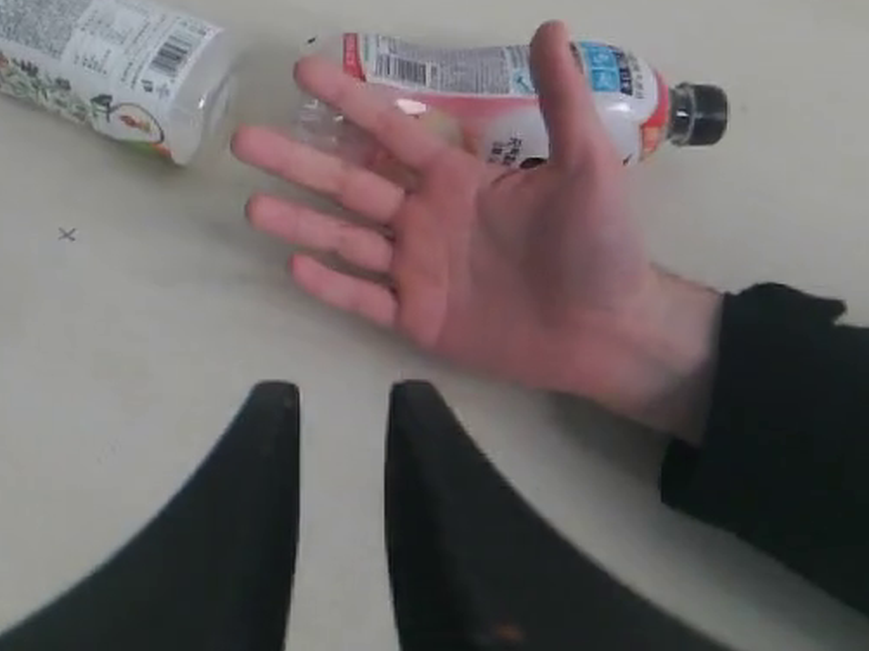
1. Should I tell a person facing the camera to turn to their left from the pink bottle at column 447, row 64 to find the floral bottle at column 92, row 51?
No
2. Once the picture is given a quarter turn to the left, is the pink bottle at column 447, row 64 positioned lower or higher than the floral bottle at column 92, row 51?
Higher
